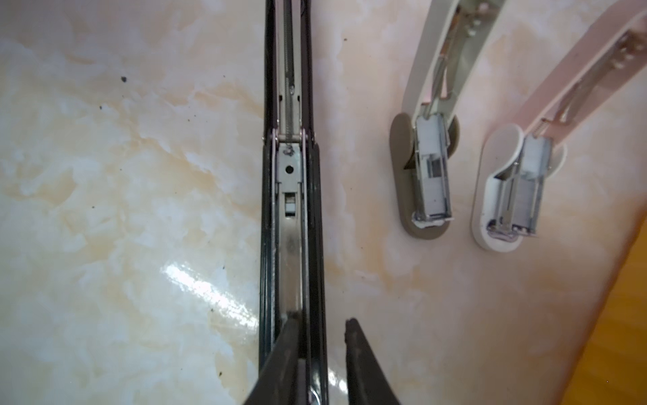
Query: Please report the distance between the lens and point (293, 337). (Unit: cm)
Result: Estimated at 8 cm.
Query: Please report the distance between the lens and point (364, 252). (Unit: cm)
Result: Estimated at 13 cm.
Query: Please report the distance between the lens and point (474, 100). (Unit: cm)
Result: Estimated at 14 cm.
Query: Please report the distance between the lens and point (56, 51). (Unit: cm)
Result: Estimated at 13 cm.
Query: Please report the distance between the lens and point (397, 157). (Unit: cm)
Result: Estimated at 13 cm.
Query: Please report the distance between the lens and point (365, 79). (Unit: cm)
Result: Estimated at 14 cm.
